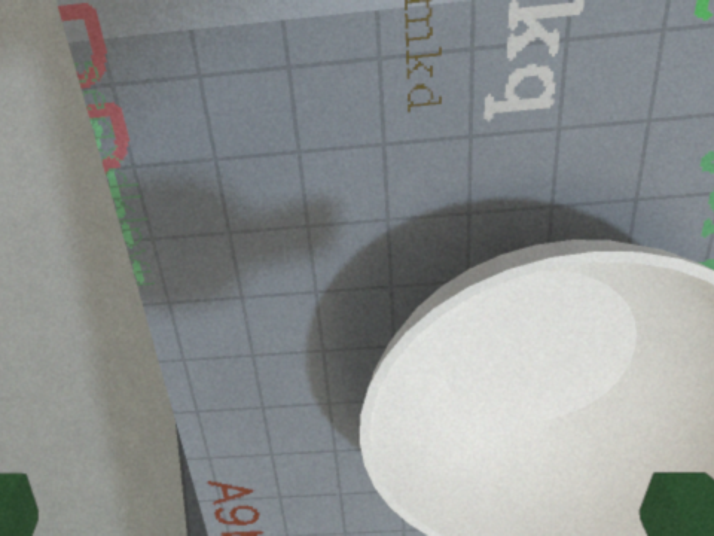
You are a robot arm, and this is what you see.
Fingertips: closer than 7 cm to the bowl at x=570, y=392? (Y/N) N.
Robot self-check: advance 30 cm in gripper direction; still short of the spot at x=704, y=148? (Y/N) N.
Am I, at my fingertips, closer than 30 cm to the spot at x=615, y=163? (Y/N) Y.
Would the gripper have to move left or right to meet the spot at x=540, y=428? Right.
